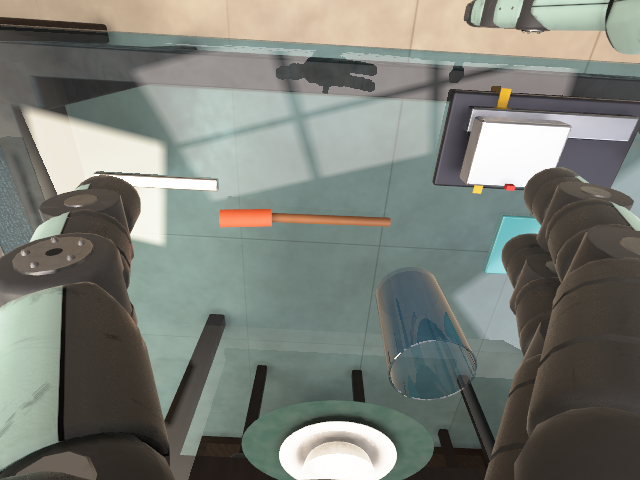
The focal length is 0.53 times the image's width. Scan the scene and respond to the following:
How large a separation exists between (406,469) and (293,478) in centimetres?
27.2

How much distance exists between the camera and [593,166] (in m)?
0.465

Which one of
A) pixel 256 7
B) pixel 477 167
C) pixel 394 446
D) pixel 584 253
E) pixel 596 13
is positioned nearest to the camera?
pixel 584 253

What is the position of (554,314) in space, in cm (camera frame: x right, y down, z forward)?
(5.0, 1.6, 7.5)

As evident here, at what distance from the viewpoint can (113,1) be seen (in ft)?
3.391

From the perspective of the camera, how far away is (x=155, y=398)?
6.8cm

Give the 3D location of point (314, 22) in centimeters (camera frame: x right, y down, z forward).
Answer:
(-1.6, -64.2, 105.1)

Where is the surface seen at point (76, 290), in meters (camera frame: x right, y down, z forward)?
(-0.054, 0.011, 0.079)

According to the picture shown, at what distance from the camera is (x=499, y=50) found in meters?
1.079

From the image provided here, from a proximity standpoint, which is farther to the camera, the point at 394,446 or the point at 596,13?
the point at 394,446

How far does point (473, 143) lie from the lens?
1.342ft

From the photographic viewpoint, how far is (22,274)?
0.267 feet

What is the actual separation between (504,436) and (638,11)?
26.0 cm

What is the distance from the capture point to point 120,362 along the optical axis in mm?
66

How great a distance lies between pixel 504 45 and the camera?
1.072 meters

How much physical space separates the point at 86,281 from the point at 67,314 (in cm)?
1.4

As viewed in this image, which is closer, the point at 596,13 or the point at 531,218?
the point at 596,13

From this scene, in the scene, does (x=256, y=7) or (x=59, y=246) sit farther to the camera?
(x=256, y=7)

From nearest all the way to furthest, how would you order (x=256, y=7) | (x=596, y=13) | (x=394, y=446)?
(x=596, y=13)
(x=394, y=446)
(x=256, y=7)

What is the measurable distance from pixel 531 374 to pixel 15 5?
1.522 metres

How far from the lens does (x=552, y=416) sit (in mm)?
53

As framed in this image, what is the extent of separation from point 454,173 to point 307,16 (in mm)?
833

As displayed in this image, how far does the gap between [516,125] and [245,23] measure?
0.948 metres
